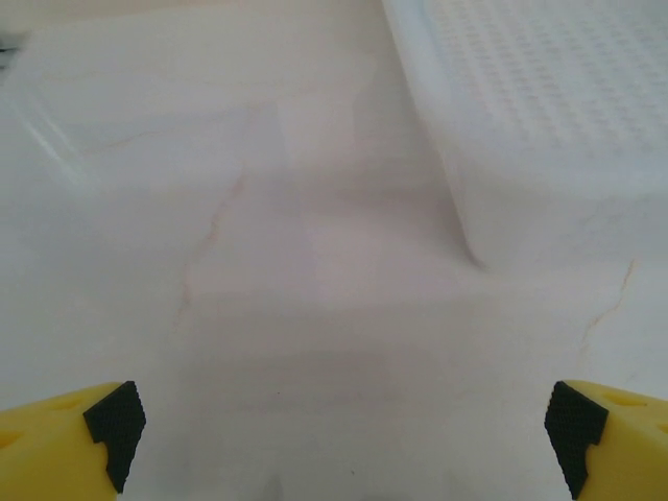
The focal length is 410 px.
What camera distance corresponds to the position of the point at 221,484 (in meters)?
0.15

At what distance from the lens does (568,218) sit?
0.20 metres

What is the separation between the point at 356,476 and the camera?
0.494 feet

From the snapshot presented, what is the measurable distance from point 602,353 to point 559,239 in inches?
2.18

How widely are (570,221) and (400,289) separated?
9.2 cm

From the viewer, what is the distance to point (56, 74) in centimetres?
32.2

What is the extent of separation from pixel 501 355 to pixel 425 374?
0.109 feet

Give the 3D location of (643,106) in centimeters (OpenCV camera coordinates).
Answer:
(18.1, -8.4, 23.8)

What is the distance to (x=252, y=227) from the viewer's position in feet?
0.72

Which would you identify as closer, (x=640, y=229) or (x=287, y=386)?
(x=287, y=386)

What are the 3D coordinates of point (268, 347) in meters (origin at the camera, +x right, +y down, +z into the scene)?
(-0.029, 0.043, 0.181)

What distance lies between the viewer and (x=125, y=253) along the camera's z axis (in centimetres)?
21.7

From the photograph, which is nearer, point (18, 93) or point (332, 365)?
point (332, 365)

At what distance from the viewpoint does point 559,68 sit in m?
0.27

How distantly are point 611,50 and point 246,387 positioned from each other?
0.31m

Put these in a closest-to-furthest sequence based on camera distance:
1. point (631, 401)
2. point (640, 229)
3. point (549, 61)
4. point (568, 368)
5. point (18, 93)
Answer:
point (631, 401)
point (568, 368)
point (640, 229)
point (549, 61)
point (18, 93)

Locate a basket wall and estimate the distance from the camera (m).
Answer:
(470, 209), 0.209 m

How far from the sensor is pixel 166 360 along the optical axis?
0.18 meters
